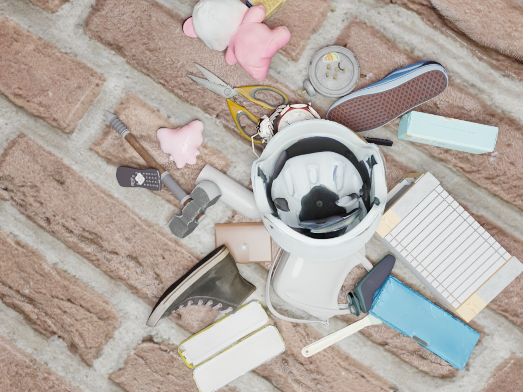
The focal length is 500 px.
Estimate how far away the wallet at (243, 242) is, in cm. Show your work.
Edges: (215, 242), (271, 242)
Physical size across the line of sight ≈ 11.9 cm
Size in pixels = 271 - 215 = 56 px
Distance = focal length × physical size / size in pixels = 500 × 11.9 / 56 = 106.2 cm
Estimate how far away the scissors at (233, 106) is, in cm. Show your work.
Edges: (194, 63), (256, 124)
Physical size across the line of sight ≈ 18.5 cm
Size in pixels = √((256 - 194)² + (124 - 63)²) = 87 px
Distance = focal length × physical size / size in pixels = 500 × 18.5 / 87 = 106.3 cm
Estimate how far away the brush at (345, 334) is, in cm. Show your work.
Edges: (301, 354), (378, 318)
Physical size across the line of sight ≈ 17.9 cm
Size in pixels = √((378 - 301)² + (354 - 318)²) = 85 px
Distance = focal length × physical size / size in pixels = 500 × 17.9 / 85 = 105.3 cm
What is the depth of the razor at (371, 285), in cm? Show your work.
Edges: (389, 254), (353, 314)
Physical size across the line of sight ≈ 14.1 cm
Size in pixels = √((389 - 353)² + (314 - 254)²) = 70 px
Distance = focal length × physical size / size in pixels = 500 × 14.1 / 70 = 100.7 cm
